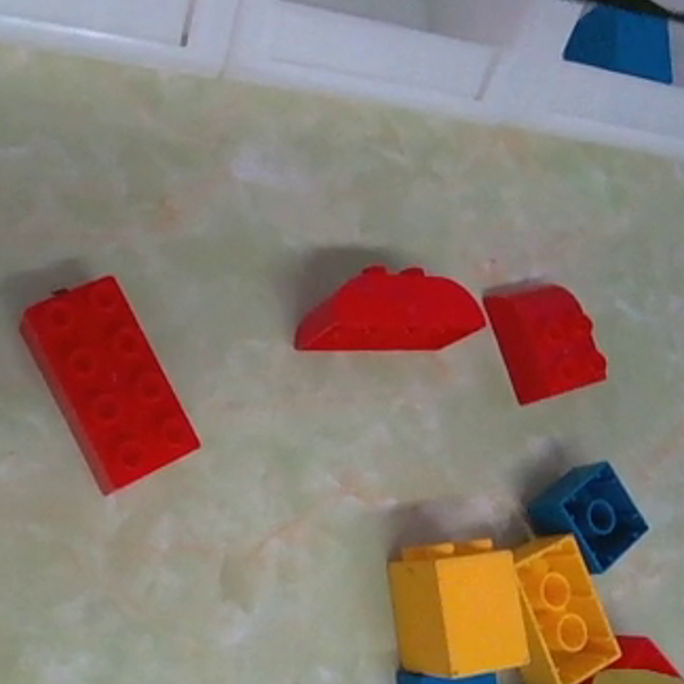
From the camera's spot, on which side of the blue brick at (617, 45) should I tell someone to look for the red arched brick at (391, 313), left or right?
Left
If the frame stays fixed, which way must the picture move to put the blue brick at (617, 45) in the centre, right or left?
Left
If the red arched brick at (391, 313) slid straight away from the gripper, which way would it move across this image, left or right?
Right
